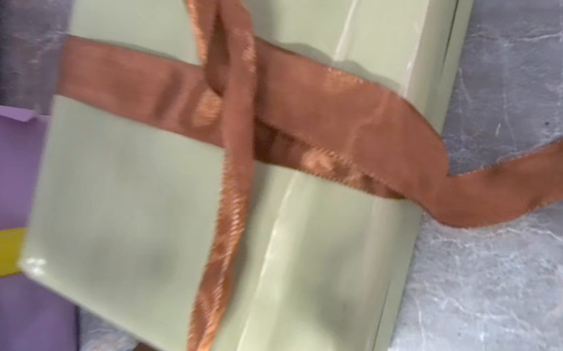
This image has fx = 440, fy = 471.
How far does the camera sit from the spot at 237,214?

Estimated at 0.118 metres.

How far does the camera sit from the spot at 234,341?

Estimated at 0.128 metres.

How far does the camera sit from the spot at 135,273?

Estimated at 0.148 metres.

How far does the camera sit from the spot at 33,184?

Estimated at 0.230 metres.

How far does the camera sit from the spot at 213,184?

Estimated at 0.135 metres.

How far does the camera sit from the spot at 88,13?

Estimated at 0.157 metres.

